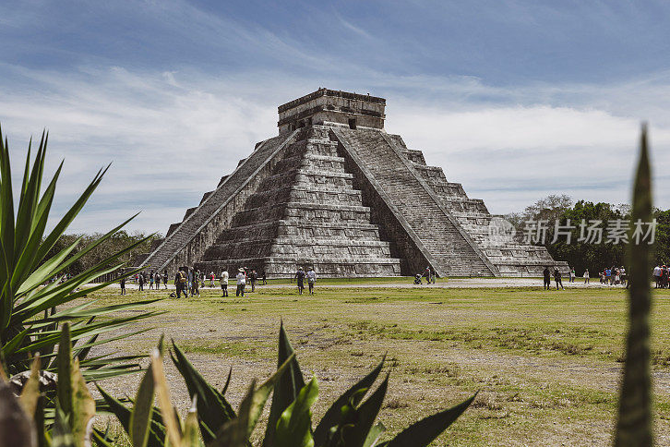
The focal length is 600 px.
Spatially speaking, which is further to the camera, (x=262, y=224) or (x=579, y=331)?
(x=262, y=224)

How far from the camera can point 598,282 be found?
42.0m

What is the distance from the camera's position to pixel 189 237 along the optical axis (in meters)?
41.4

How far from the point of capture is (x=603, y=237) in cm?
5272

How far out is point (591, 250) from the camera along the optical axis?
53.9 meters

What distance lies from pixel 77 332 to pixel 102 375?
0.84ft

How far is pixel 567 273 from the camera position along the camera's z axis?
4284 cm

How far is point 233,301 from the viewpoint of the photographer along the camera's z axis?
800 inches

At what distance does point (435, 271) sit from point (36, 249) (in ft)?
112

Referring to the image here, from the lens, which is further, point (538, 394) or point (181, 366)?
point (538, 394)

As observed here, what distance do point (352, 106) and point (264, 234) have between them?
61.6 feet

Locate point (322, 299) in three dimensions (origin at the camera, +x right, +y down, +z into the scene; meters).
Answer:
(-0.43, 2.60, 20.29)

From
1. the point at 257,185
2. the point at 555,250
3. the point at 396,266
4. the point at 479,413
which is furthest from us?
the point at 555,250

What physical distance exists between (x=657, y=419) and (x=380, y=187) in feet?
124

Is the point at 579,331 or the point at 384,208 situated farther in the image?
the point at 384,208

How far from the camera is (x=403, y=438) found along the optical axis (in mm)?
1551

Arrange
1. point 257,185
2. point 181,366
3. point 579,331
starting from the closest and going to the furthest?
point 181,366
point 579,331
point 257,185

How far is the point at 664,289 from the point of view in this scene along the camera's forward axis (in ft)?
97.8

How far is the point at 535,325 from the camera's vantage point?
11.6 m

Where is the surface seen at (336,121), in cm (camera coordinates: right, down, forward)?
(11, -856, 5009)

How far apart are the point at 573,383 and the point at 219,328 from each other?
23.9 feet

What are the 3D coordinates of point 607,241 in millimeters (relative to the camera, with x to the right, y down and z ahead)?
(22828, 1506, 50296)

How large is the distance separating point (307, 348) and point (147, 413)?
763cm
